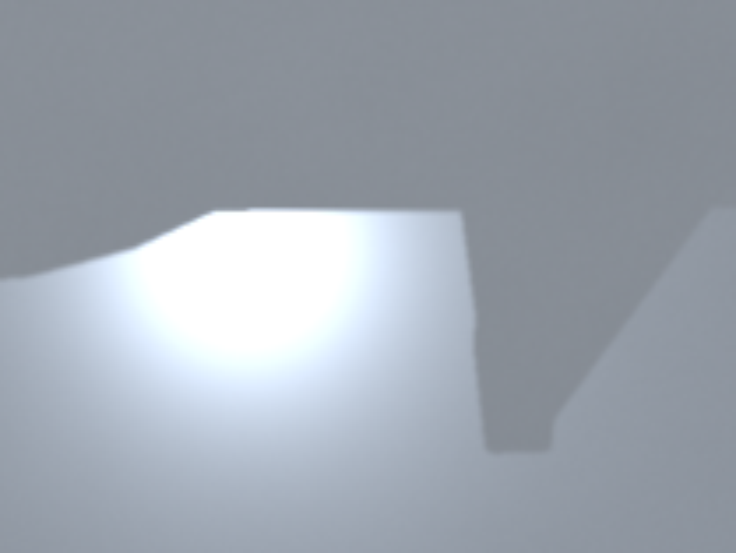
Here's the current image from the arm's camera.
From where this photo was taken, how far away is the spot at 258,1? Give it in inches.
4.8 inches
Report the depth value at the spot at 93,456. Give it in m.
0.132 metres
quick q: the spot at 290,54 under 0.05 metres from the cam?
No
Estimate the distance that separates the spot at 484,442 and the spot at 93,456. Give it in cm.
3.8 centimetres
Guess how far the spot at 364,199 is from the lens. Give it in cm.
12.9 centimetres
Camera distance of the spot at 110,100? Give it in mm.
122 millimetres
